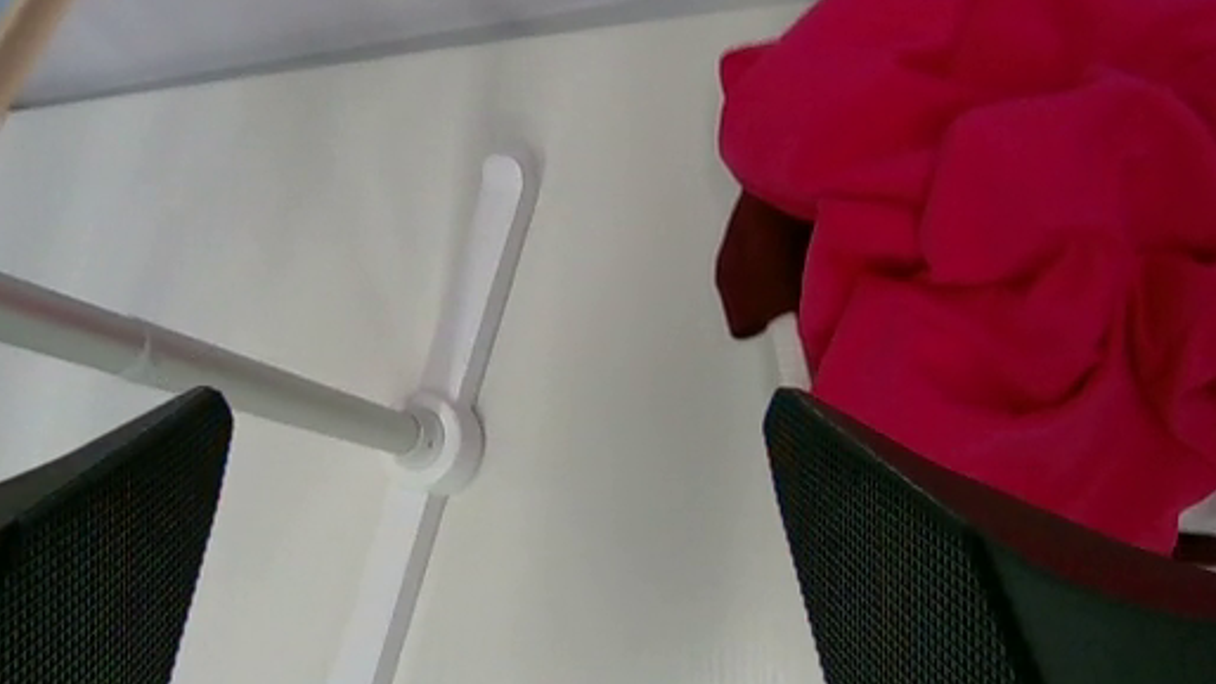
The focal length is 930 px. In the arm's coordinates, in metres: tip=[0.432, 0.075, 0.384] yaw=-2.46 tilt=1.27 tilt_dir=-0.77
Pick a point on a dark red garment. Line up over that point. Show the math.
Dark red garment: pixel (1004, 126)
Going straight down, the gripper lands at: (777, 559)
Offset right in the image ≈ 0.110 m
Offset up in the image ≈ 0.122 m
Image right, in the arm's axes = (cos(yaw), sin(yaw)) = (cos(-2.46), sin(-2.46)) = (-0.777, -0.630)
Image up, in the arm's axes = (-sin(yaw), cos(yaw)) = (0.630, -0.777)
Move = offset right * image right + offset up * image up = 0.110 * (-0.777, -0.630) + 0.122 * (0.630, -0.777) = (-0.009, -0.164) m
New position = tip + move = (0.432, 0.075) + (-0.009, -0.164) = (0.423, -0.089) m
Distance to move = sqrt((-0.009)^2 + (-0.164)^2) = 0.164 m
Lined up before moving (within 0.02 m)? 0.164 >= 0.02, so no
